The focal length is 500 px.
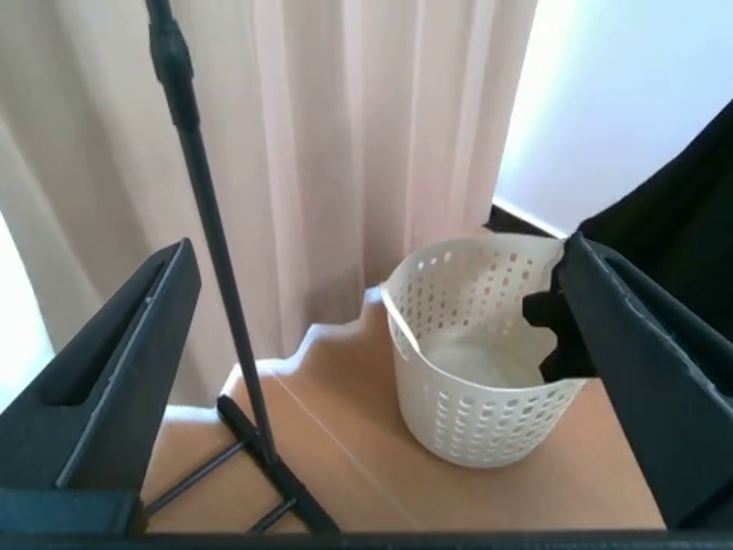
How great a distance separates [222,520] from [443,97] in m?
0.944

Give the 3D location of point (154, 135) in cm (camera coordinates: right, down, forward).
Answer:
(-29.8, -19.7, 68.9)

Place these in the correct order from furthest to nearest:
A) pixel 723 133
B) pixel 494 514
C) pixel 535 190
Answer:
pixel 535 190 > pixel 494 514 > pixel 723 133

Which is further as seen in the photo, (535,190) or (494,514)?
(535,190)

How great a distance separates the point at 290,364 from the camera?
1.154 m

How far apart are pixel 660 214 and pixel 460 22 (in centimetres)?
62.6

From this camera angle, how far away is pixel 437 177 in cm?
121.9

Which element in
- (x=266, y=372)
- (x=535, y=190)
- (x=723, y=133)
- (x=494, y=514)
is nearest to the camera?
(x=723, y=133)

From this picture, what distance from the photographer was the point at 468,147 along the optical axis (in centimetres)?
125.3

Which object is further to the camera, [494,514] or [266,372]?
[266,372]

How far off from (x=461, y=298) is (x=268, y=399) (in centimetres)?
47.6

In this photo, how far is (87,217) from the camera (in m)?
0.695

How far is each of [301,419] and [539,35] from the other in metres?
1.008

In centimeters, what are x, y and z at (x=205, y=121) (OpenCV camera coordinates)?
(-24.0, -22.9, 73.3)

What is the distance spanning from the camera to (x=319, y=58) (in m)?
0.792

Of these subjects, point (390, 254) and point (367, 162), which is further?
point (390, 254)

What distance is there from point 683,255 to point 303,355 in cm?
82.0

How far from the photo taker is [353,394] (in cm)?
109.6

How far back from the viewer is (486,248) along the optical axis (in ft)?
3.379

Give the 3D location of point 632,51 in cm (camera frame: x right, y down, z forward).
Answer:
(54.2, -45.7, 103.5)

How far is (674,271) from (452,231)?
2.806 feet

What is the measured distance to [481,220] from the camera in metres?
1.466

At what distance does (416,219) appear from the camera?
1254 millimetres
